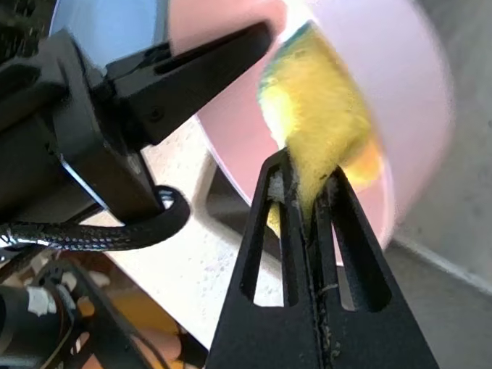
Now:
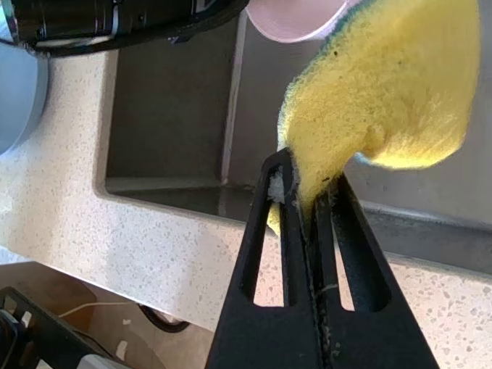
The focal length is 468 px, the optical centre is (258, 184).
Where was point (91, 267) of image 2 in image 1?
[172, 294]
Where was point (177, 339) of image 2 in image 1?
hidden
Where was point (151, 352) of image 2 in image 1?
hidden
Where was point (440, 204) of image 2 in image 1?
out of view
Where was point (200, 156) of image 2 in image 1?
hidden
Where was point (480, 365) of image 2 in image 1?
out of view
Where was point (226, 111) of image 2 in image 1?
hidden
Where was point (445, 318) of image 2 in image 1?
out of view
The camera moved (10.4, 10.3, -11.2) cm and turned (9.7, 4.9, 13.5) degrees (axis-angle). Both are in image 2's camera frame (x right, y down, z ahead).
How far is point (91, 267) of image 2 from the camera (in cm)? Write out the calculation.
Same point in image 1: (172, 294)
Lens distortion: small
Corrected for the turn = (172, 294) rotated by (-9.7, -4.9, -13.5) degrees = (164, 408)
Parallax in y = 408 - 267 = 141 px
Pixels from centre = 408 - 184 = 224 px
Depth = (focal length * move down - pixels from centre * move ahead) / parallax = (468 * 10.3 - 224 * (-11.2)) / 141 = (4820.4 - (-2508.8)) / 141 = 7329.2 / 141 = 52.0 cm
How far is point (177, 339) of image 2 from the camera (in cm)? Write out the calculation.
Same point in image 1: hidden, so can't triangulate
Depth by eye ≈ 166.7 cm
